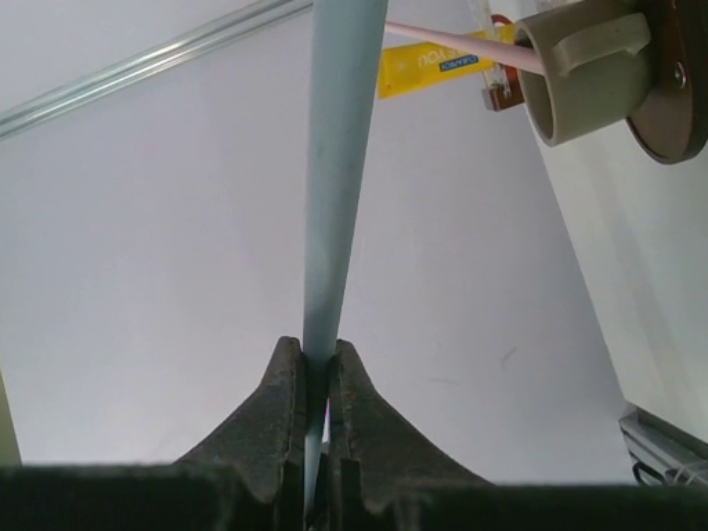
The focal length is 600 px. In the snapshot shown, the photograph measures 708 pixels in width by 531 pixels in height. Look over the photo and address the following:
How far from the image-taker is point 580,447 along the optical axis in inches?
32.30

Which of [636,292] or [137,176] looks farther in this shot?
[137,176]

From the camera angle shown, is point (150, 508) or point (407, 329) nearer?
point (150, 508)

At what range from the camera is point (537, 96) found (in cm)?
33.7

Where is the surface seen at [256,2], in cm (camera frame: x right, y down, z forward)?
(-15.1, -40.5, 92.0)

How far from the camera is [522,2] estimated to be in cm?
54.5

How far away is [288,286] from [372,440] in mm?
834

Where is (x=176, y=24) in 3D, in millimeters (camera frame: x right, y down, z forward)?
(-271, -366, 901)

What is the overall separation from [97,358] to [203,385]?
19.5cm

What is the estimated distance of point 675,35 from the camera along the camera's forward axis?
0.261 meters

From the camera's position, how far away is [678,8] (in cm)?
25.4

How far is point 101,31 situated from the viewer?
852 millimetres

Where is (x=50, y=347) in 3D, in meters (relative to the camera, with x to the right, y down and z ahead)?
(-0.515, 0.140, 0.983)

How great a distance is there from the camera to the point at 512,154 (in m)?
0.862

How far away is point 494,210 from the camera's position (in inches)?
33.92

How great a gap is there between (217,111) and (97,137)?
0.721ft

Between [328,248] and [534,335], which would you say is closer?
[328,248]

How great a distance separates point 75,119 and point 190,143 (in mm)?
221

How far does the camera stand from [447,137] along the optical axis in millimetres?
881

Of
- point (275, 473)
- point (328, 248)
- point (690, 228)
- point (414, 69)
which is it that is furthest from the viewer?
point (414, 69)

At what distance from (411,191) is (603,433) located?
0.428 metres

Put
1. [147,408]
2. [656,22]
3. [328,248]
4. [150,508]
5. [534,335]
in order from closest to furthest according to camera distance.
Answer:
[150,508] → [328,248] → [656,22] → [534,335] → [147,408]

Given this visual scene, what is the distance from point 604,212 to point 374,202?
38.5 centimetres
